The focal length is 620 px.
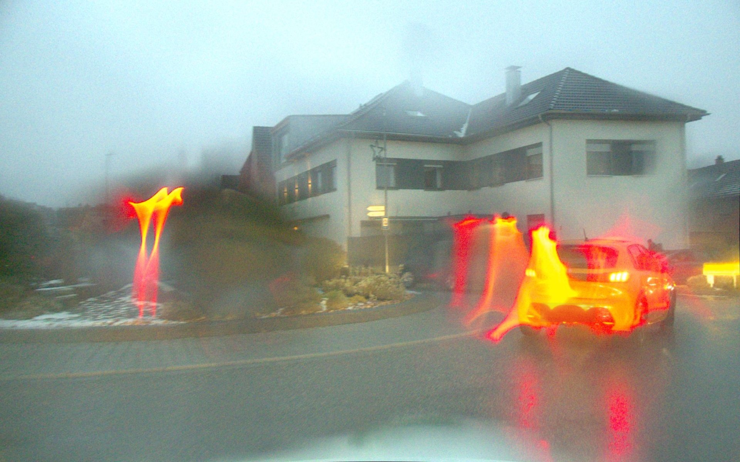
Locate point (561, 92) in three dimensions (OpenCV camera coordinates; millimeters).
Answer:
(9333, -6488, 31333)

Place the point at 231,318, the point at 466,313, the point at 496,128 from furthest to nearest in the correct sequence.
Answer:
the point at 496,128, the point at 466,313, the point at 231,318

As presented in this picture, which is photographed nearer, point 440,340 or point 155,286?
point 440,340

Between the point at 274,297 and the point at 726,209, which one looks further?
the point at 726,209

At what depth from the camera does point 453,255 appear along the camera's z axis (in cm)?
2127

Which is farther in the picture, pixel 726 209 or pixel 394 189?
pixel 726 209

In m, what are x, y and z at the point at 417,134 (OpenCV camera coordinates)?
(2.34, -5.06, 35.48)

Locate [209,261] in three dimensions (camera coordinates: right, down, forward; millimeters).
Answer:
(-3539, 695, 13256)

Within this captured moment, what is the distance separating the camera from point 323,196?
37.5m

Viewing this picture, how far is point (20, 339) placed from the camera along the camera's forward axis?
330 inches

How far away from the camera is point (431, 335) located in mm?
9215

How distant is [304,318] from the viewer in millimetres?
10041

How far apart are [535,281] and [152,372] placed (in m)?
5.11

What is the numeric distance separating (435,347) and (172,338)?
12.2 ft

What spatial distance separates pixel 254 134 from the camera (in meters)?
56.7

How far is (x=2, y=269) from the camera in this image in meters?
11.0

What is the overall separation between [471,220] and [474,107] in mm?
8911

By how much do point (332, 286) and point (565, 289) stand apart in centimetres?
585

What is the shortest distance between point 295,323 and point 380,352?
7.77 feet

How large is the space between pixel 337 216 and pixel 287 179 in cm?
1078

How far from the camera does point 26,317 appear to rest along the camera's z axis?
30.9 feet

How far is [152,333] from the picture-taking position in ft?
28.8

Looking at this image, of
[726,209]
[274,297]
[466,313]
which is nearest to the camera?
[274,297]
